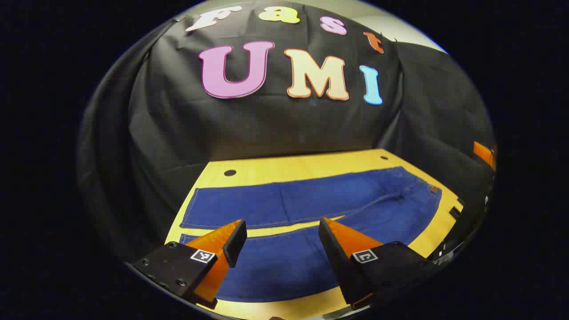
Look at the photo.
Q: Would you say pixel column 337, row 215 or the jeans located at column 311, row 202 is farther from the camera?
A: jeans located at column 311, row 202
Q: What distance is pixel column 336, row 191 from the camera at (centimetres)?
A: 42.6
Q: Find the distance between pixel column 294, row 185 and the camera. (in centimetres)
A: 47.0
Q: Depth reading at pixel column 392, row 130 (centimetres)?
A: 74.5
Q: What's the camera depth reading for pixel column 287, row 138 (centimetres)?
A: 65.1
